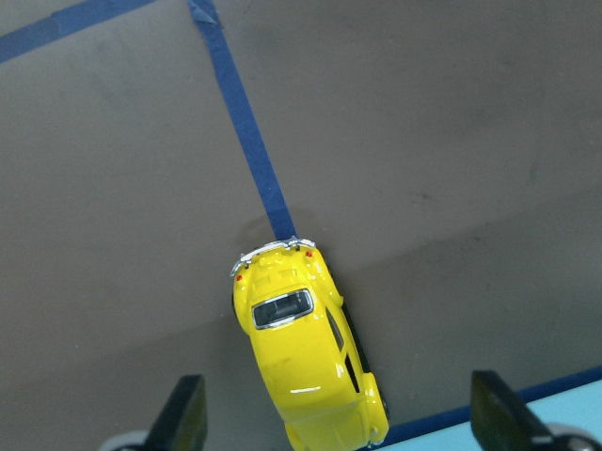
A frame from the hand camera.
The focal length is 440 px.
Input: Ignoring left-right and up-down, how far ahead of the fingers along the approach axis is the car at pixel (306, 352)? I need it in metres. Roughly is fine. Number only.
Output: 0.02
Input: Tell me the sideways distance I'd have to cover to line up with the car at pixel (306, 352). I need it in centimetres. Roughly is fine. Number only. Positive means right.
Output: -1
